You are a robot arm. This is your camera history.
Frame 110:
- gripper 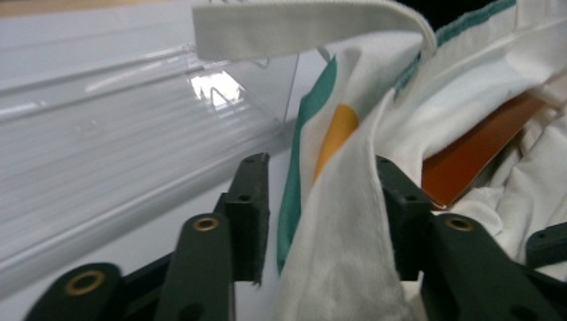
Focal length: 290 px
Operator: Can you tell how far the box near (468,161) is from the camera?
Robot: 17.5 cm
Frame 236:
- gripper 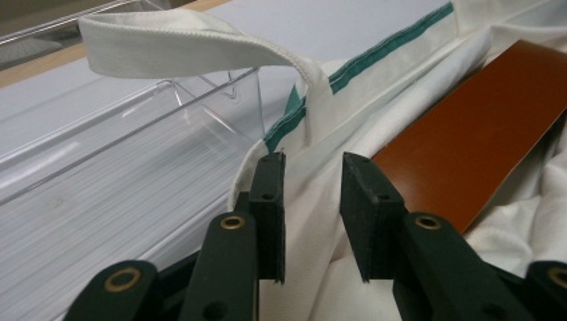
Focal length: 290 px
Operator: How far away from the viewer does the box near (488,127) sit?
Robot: 13.6 cm
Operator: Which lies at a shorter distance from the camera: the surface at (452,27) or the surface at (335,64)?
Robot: the surface at (452,27)
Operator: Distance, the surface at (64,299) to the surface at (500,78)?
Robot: 27.4 cm
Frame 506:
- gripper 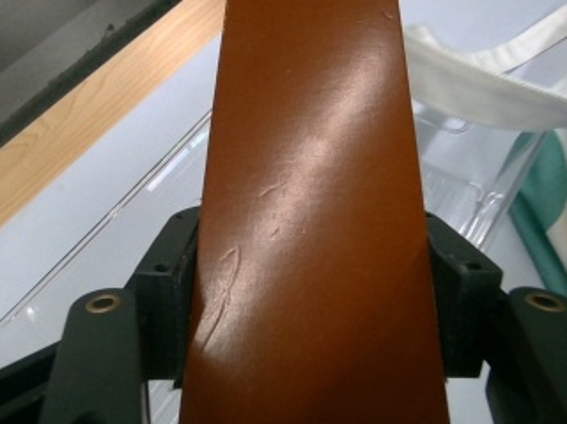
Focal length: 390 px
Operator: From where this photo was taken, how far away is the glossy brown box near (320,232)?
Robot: 8.3 cm
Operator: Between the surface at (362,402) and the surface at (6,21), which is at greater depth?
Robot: the surface at (6,21)
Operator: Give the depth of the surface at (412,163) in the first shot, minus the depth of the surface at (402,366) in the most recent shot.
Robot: 7.7 cm
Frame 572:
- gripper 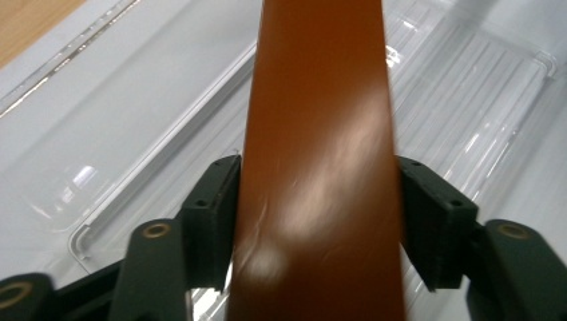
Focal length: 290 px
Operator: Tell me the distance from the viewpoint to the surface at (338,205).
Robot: 8.0 cm
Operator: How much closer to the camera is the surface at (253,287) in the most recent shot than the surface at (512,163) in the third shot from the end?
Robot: 4.1 cm
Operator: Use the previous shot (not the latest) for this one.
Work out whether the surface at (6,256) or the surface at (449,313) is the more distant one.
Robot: the surface at (6,256)
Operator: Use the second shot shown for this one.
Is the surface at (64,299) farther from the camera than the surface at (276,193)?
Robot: yep
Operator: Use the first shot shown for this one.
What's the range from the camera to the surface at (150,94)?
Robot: 24.4 cm
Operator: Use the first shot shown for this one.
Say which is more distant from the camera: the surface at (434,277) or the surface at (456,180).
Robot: the surface at (456,180)
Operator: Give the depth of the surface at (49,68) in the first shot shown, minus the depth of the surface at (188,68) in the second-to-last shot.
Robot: -9.7 cm
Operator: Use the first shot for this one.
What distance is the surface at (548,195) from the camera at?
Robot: 19.9 cm
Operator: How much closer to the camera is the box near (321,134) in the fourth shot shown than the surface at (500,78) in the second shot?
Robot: 8.3 cm
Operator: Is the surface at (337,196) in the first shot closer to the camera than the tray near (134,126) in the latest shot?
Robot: yep
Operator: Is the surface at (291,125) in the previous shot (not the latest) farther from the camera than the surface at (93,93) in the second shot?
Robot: nope
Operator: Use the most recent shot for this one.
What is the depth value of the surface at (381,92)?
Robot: 9.1 cm
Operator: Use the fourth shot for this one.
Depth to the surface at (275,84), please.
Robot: 9.3 cm
